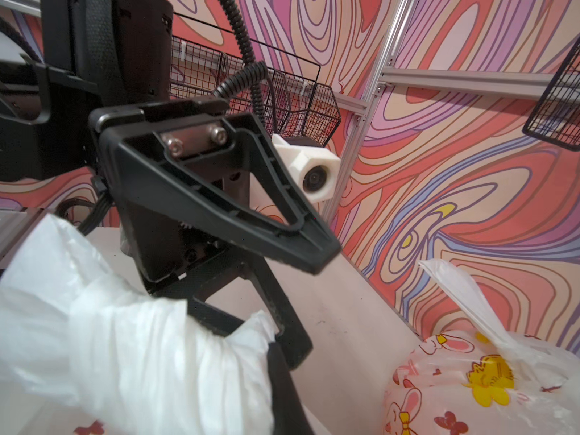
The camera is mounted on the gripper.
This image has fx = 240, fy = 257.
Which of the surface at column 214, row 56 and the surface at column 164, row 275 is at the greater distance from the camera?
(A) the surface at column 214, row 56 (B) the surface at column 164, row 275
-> A
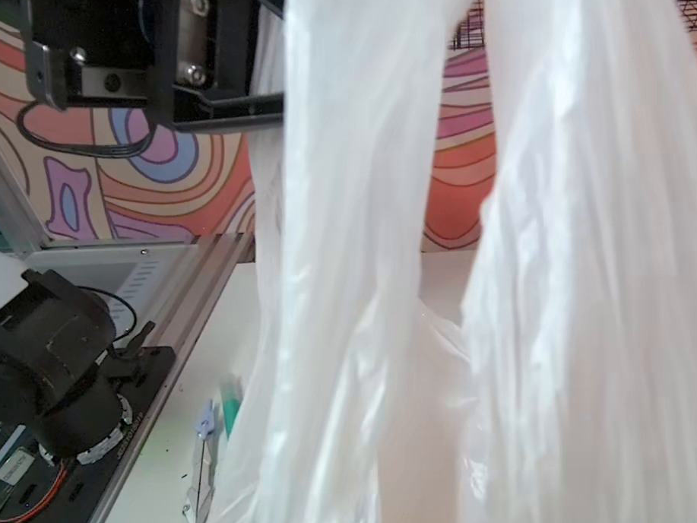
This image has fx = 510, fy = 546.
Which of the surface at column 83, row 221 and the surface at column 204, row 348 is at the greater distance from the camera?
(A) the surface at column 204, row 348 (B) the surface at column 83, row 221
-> B
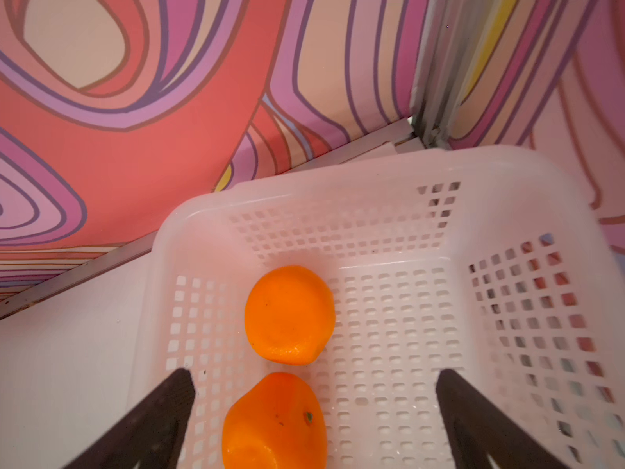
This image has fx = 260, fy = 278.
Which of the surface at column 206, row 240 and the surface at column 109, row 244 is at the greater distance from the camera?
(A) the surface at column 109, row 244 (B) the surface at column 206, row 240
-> A
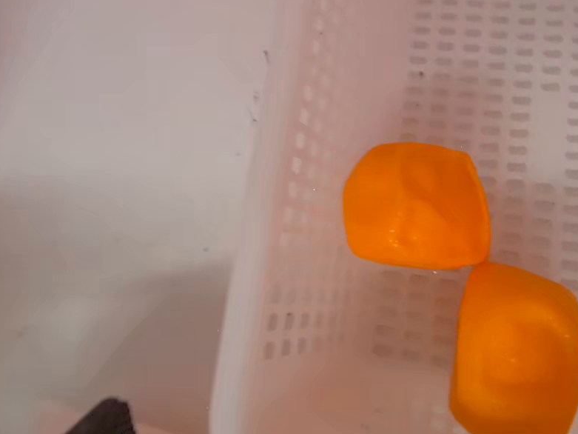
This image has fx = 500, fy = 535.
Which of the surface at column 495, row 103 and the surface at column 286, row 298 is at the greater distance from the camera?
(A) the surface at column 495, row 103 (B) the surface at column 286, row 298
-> A
